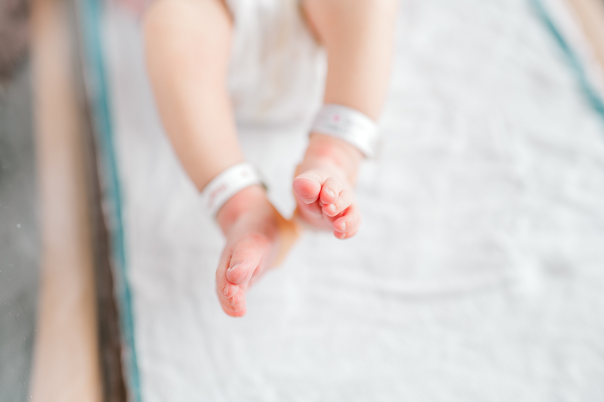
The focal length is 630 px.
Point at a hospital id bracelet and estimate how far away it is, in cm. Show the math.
Position in the image: (348, 127)
Edges: (318, 112), (377, 141)
Apparent span = √((377 - 318)² + (141 - 112)²) = 66 px
Real span ≈ 3.2 cm
Distance from the camera = focal length · real span / apparent span = 630 · 3.2 / 66 = 30.5 cm
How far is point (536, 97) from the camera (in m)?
0.416
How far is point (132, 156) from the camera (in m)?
0.389
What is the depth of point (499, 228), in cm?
36.2
